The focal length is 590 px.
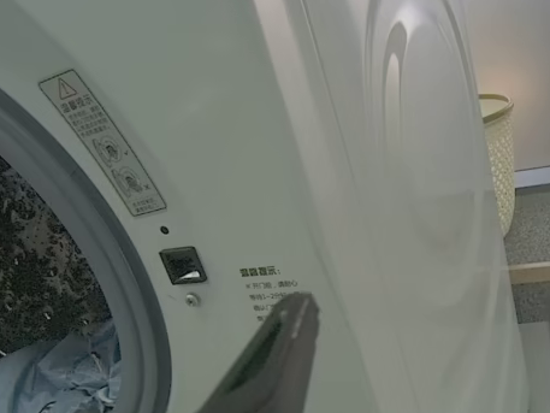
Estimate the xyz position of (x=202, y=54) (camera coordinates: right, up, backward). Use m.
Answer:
(-0.029, 0.065, -0.271)

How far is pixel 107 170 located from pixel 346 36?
0.473 ft

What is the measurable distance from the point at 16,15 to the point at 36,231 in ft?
0.837

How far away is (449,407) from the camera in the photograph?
16.91 inches

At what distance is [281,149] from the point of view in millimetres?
274

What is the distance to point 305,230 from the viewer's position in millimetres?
286

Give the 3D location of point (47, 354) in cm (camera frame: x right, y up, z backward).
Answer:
(-18.5, -12.5, -55.2)

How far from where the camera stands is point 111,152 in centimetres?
33.7

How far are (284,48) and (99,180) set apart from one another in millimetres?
138

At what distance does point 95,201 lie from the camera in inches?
14.11

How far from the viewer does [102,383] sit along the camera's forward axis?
50.1 cm

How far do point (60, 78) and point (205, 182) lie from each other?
94 mm

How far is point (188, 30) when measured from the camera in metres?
0.270

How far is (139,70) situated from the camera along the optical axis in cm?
28.9

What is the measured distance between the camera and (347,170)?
0.310 metres

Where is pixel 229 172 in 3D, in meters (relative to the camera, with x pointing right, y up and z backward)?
(-0.020, 0.015, -0.291)

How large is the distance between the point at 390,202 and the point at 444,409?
17.2 centimetres
